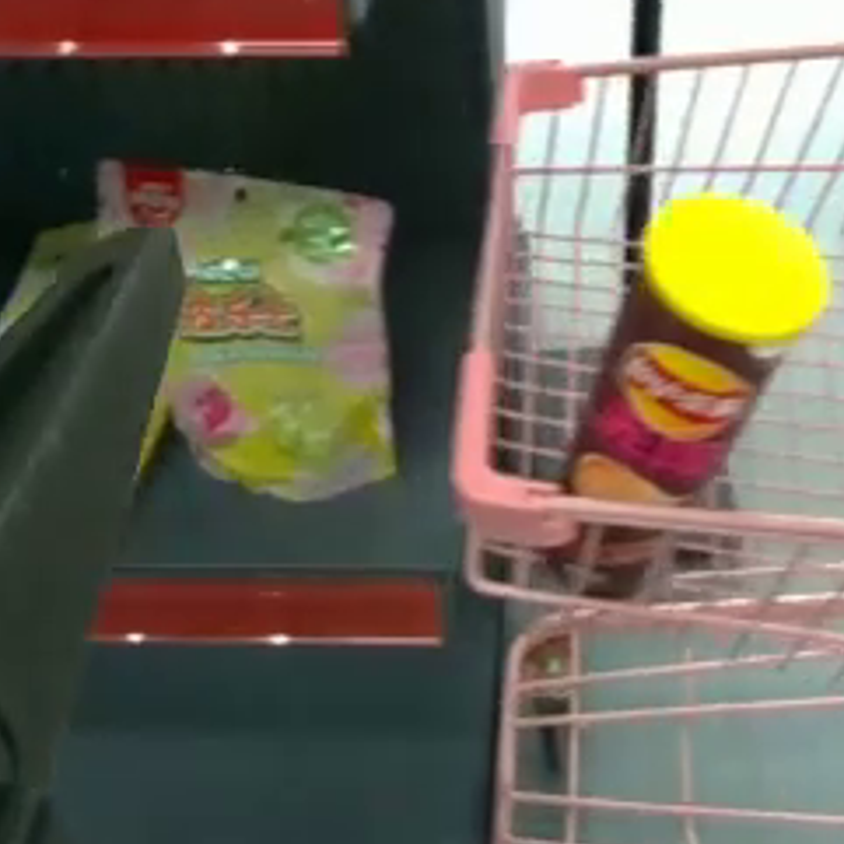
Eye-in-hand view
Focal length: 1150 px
I'd like to know the width of the yellow lid. I need it in cm. Answer: 6.6 cm
